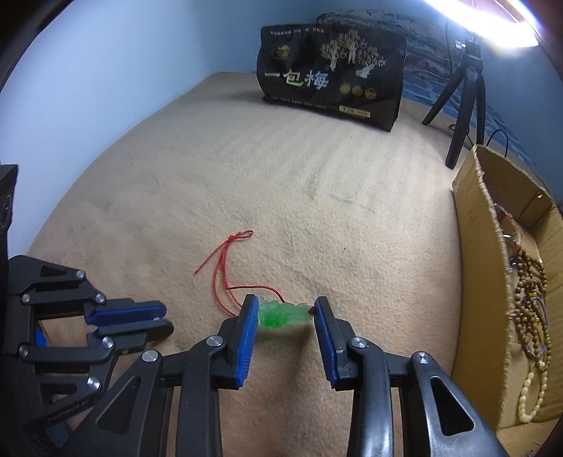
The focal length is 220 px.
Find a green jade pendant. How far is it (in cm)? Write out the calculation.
Pixel: (274, 315)
Edges: (285, 302), (285, 326)
Apparent size = 326 - 302 = 24 px
Physical size ≈ 1.4 cm
Distance = focal length * physical size / apparent size = 220 * 1.4 / 24 = 12.8 cm
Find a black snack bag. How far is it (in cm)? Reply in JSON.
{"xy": [345, 70], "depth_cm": 22.7}
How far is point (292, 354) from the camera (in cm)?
12.1
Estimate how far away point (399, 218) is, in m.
0.17
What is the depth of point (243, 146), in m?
0.25
